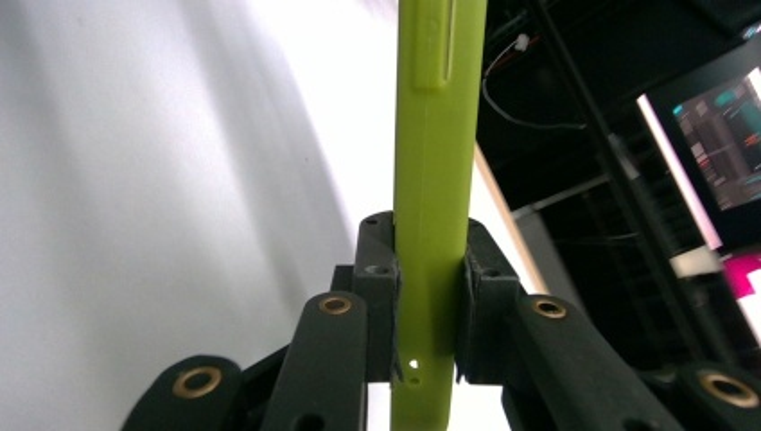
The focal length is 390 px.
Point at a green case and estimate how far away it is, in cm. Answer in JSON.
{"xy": [433, 180], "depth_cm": 7.9}
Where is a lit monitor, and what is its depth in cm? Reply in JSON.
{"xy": [726, 135], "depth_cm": 125.6}
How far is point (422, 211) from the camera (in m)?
0.080
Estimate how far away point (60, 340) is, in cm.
10.2
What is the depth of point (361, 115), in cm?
26.6
